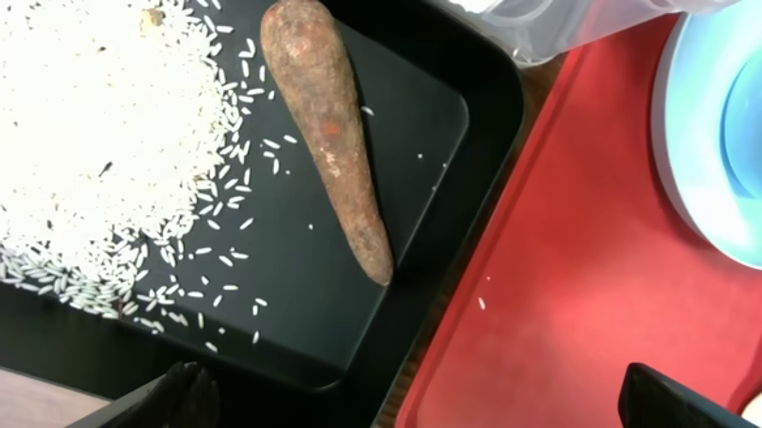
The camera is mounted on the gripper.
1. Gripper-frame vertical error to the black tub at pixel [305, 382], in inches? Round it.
Down: 3 in.
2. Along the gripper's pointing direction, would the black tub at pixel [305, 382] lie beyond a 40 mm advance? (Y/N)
Y.
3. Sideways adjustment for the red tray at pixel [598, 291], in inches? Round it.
Right: 4 in.
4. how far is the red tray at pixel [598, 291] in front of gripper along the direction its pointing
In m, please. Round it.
0.13 m.
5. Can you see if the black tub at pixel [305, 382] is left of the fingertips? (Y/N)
Y.
